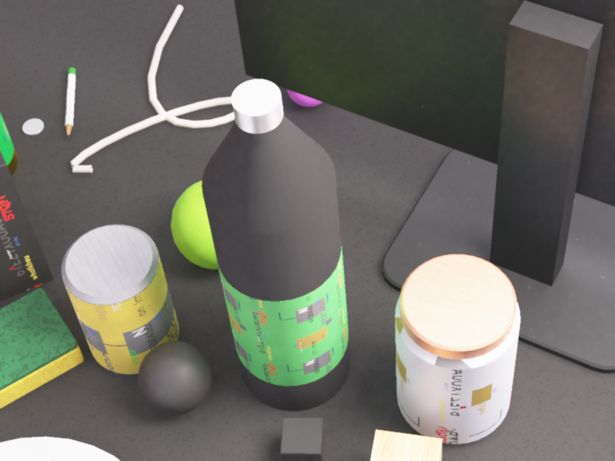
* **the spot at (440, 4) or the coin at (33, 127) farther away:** The coin at (33, 127)
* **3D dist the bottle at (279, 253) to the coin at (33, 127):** 0.45 meters
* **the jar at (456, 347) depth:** 0.83 meters
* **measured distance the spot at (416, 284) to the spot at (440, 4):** 0.20 meters
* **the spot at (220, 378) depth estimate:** 0.99 meters
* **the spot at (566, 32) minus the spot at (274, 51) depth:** -0.20 meters
